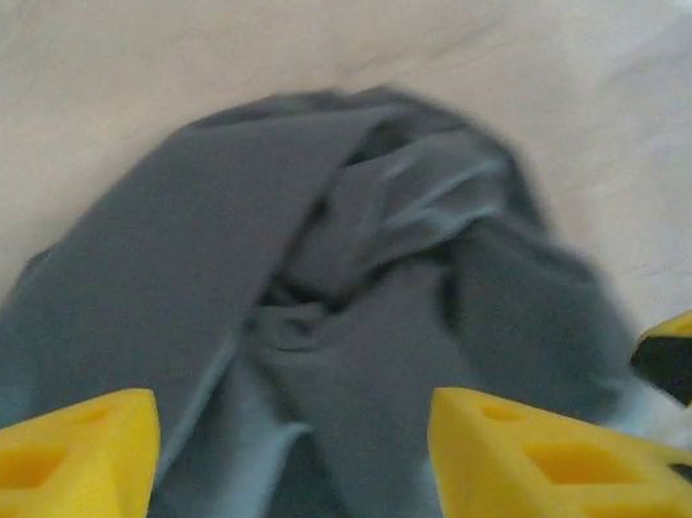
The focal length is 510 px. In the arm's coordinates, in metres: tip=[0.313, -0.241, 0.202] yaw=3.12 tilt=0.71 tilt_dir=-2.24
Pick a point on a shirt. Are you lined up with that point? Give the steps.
Shirt: at (310, 338)
Spot straight below the gripper: (142, 336)
Gap right in the image ≈ 0.053 m
Gap up in the image ≈ 0.000 m
Image right, in the arm's axes = (cos(yaw), sin(yaw)) = (cos(3.12), sin(3.12)) = (-1.000, 0.022)
Image up, in the arm's axes = (-sin(yaw), cos(yaw)) = (-0.022, -1.000)
Move = gap right · image right + gap up · image up = 0.053 · (-1.000, 0.022) + 0.000 · (-0.022, -1.000) = (-0.053, 0.001) m
New position = tip + move = (0.313, -0.241) + (-0.053, 0.001) = (0.260, -0.240) m
Distance to move = √((-0.053)² + 0.001²) = 0.053 m
Lined up (within 0.02 m)? 0.053 ≥ 0.02, so no
